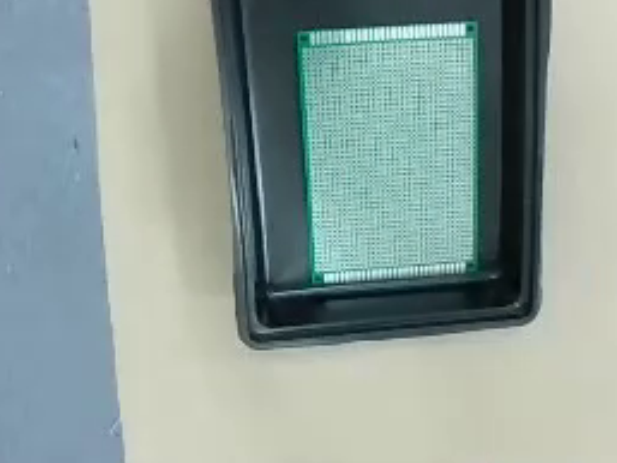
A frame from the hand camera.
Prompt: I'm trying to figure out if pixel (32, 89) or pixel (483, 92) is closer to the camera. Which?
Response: pixel (483, 92)

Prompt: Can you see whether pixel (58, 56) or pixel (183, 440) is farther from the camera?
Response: pixel (58, 56)

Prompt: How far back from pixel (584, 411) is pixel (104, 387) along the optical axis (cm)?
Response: 96.9 centimetres

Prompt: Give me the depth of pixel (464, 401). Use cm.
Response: 44.6 centimetres

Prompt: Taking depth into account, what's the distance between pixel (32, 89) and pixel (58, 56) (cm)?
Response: 6.6 centimetres

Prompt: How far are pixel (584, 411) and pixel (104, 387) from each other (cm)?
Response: 110.2 centimetres

